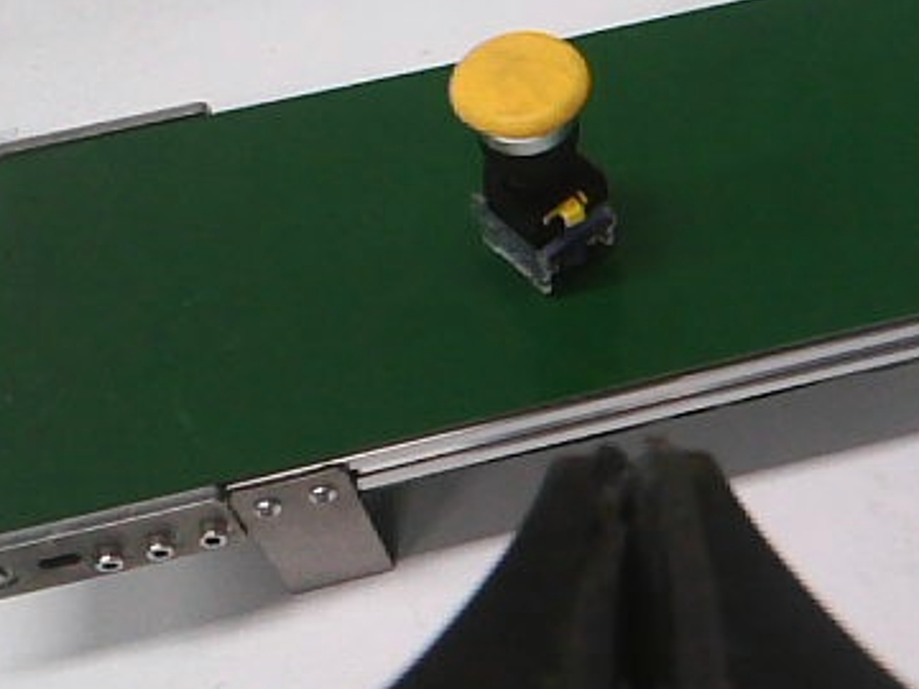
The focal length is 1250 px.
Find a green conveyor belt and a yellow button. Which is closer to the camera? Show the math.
Green conveyor belt: pixel (233, 294), depth ≈ 39.1 cm
Yellow button: pixel (516, 88), depth ≈ 33.2 cm
Comparison: 33.2 < 39.1
Closer to the camera: yellow button
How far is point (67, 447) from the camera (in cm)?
36.0
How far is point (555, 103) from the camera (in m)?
0.329
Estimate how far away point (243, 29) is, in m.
0.570
